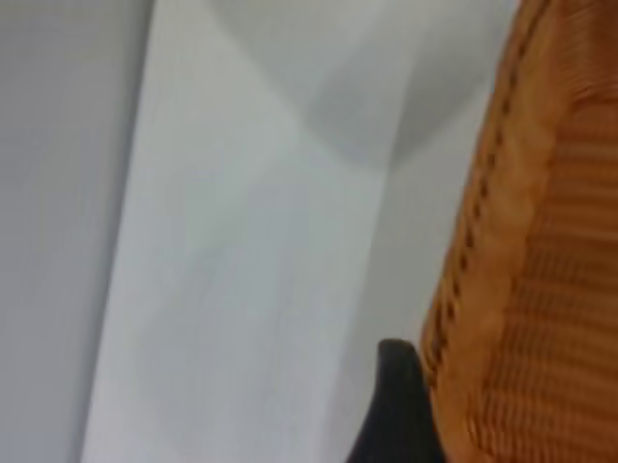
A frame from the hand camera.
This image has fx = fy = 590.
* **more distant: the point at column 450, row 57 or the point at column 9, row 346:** the point at column 9, row 346
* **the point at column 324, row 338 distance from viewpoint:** 14.3 inches
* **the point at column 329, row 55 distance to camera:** 14.3 inches
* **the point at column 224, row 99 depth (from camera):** 16.4 inches
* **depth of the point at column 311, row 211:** 14.6 inches
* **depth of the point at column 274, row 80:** 15.3 inches
